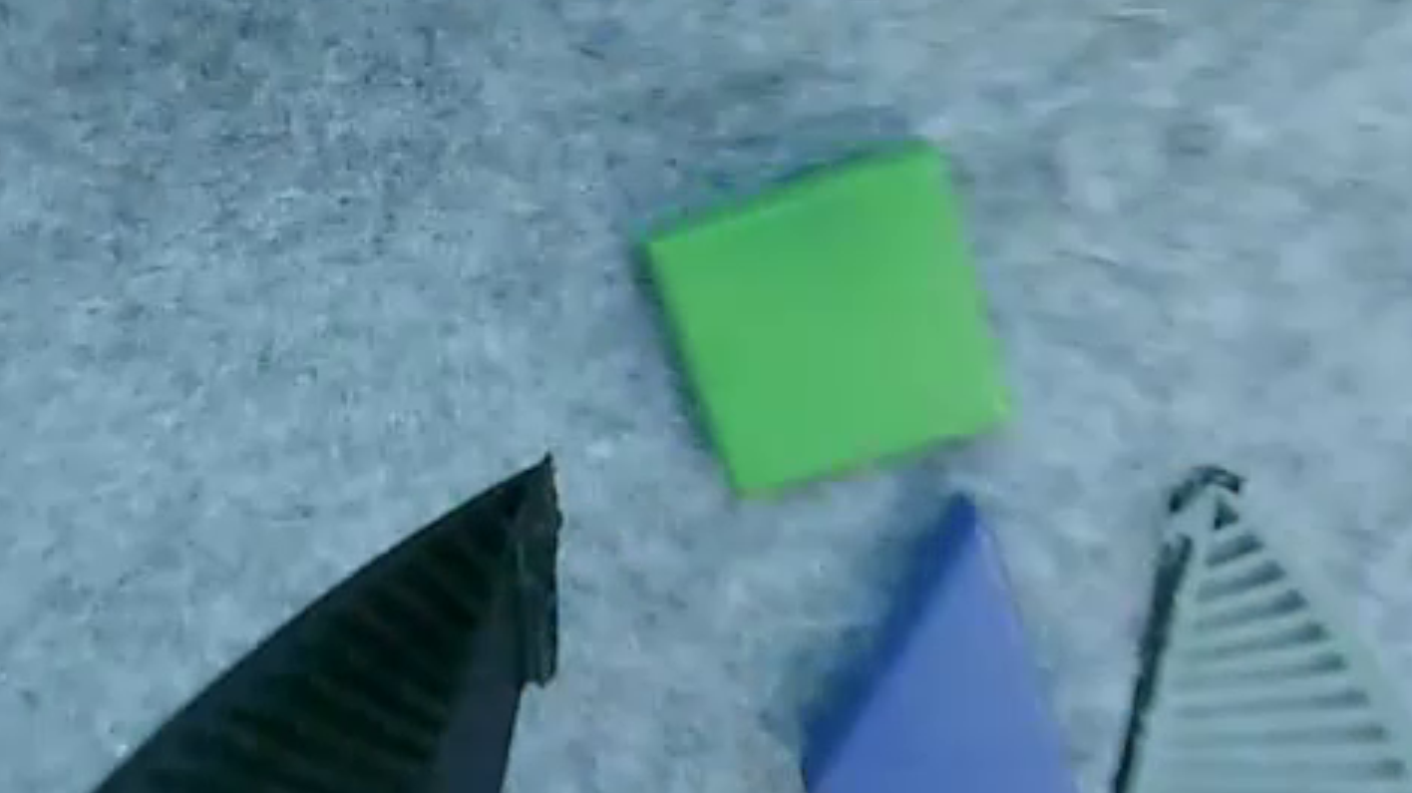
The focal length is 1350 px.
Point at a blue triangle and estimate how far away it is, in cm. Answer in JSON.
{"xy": [946, 710], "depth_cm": 17.3}
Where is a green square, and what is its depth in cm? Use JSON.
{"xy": [824, 318], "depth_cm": 15.5}
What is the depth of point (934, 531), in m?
0.174
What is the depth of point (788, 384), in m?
0.157
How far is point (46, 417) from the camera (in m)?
0.172
